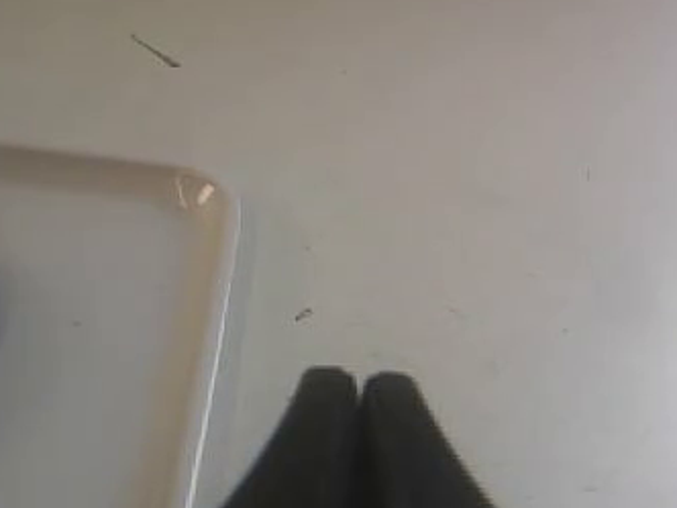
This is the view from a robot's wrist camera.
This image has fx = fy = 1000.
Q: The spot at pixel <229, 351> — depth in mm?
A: approx. 354 millimetres
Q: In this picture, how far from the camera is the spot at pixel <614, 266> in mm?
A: approx. 412 millimetres
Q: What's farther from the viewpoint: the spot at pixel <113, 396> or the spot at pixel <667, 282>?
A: the spot at pixel <667, 282>
